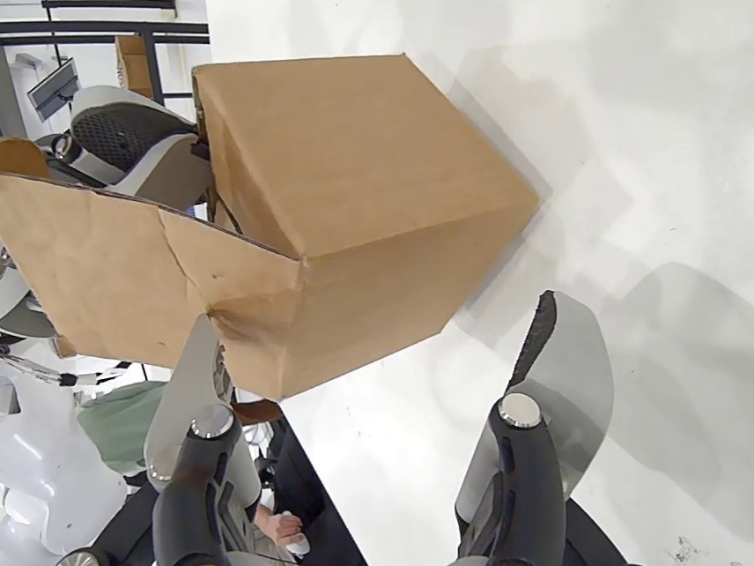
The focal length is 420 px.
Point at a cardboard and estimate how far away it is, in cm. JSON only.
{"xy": [373, 206], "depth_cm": 11.3}
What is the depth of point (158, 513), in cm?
6.8
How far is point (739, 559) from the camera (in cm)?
10.4
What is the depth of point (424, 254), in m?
0.123
